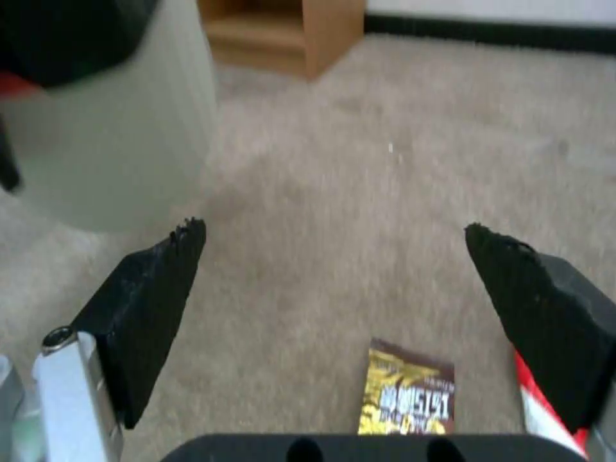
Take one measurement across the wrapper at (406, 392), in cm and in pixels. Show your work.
True size ~ 7.8 cm
Opposite edges: (364, 386), (454, 399)
Size in the image = sqrt((454 - 364)**2 + (399 - 386)**2) = 91 px
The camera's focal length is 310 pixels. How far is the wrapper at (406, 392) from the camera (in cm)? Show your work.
Distance = focal length * true size / size in the image = 310 * 7.8 / 91 = 26.6 cm
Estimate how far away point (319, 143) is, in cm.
57.0
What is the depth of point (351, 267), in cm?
38.1
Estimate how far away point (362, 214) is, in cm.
43.8
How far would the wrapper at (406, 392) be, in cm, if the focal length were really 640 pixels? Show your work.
Distance = focal length * true size / size in the image = 640 * 7.8 / 91 = 54.9 cm
